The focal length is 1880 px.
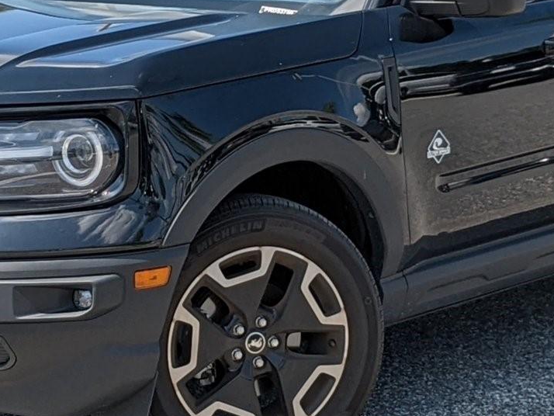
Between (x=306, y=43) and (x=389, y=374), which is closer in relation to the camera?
(x=306, y=43)

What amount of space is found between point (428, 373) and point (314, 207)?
38.6 inches

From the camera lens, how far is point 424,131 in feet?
18.1

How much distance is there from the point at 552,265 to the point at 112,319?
1.92 meters

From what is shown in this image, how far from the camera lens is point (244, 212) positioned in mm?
4983

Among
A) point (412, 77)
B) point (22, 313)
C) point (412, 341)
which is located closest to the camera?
point (22, 313)

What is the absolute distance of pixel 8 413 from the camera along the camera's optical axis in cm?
498

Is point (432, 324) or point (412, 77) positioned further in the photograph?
point (432, 324)

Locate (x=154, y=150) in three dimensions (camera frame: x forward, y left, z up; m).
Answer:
(4.72, 0.31, 0.14)

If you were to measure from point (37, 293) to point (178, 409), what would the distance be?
0.58 metres

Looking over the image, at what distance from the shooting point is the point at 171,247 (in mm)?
4745

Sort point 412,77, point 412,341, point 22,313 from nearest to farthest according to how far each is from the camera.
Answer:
point 22,313 < point 412,77 < point 412,341

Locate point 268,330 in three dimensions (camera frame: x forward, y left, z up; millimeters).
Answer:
(5097, 22, -329)

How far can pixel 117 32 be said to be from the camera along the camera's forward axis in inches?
201

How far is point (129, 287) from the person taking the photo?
467cm

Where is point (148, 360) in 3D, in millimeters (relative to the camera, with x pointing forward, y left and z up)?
(4751, 323, -383)

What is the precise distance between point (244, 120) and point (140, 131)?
13.5 inches

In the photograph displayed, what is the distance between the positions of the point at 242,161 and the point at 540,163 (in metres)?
1.37

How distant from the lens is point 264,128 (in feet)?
16.4

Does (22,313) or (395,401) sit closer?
(22,313)

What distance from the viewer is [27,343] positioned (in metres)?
4.62

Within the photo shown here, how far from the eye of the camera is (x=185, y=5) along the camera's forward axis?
5.65 m

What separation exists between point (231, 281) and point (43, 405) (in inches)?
24.1
